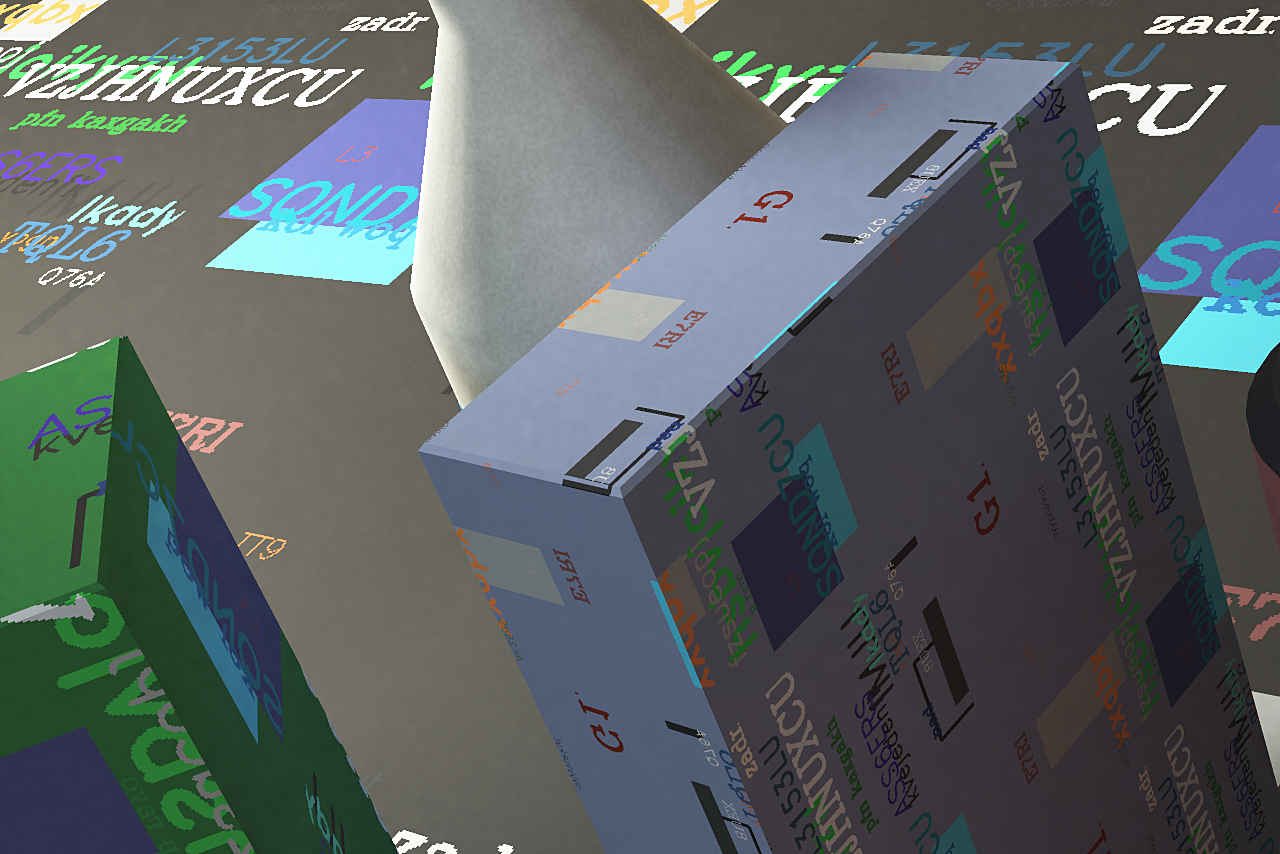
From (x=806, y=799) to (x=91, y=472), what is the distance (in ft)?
0.331

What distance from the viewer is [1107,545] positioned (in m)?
0.351

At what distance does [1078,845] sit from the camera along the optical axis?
1.171 ft

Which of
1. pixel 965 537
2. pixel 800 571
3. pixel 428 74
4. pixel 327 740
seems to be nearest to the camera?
pixel 800 571

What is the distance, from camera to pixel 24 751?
12.11 inches

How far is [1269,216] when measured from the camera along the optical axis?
1.976 ft

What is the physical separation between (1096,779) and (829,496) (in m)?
0.079

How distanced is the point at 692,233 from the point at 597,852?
0.199 m

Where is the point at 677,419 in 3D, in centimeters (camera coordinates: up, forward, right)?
(0.1, 28.8, 0.4)

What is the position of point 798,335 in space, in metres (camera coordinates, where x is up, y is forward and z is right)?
(0.011, 0.297, 0.019)

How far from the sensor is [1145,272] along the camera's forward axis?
0.600m

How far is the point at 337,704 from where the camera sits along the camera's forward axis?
56.5cm

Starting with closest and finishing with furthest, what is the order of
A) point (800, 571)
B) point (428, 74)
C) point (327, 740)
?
point (800, 571)
point (327, 740)
point (428, 74)

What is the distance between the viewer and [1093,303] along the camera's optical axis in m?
0.340

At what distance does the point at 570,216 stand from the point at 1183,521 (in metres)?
0.100

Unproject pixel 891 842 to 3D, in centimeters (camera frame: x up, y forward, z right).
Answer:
(-5.4, 32.5, 3.3)

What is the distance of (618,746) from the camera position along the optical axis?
1.041 feet

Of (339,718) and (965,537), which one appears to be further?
(339,718)

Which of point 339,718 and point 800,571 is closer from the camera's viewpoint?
point 800,571

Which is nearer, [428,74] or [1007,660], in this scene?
[1007,660]

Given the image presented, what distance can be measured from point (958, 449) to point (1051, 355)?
0.022 metres

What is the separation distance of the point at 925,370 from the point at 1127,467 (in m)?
0.050

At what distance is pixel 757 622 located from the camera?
29.9cm
